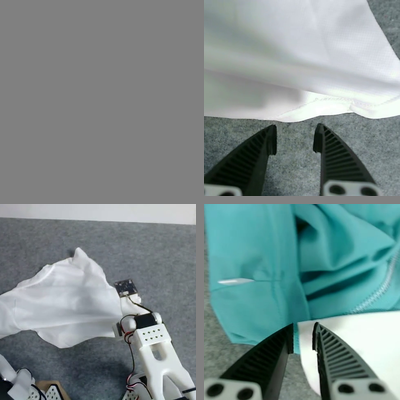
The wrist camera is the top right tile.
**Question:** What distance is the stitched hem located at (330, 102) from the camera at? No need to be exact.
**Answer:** Approximately 17 centimetres

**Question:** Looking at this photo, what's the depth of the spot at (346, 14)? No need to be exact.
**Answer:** Approximately 15 centimetres

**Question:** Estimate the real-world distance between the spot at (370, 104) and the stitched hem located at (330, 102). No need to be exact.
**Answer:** Approximately 3 centimetres

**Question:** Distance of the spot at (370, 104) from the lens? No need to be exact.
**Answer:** Approximately 17 centimetres

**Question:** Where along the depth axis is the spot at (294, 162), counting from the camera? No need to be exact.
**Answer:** Approximately 18 centimetres

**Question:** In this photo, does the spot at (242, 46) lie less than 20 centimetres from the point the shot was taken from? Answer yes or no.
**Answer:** Yes

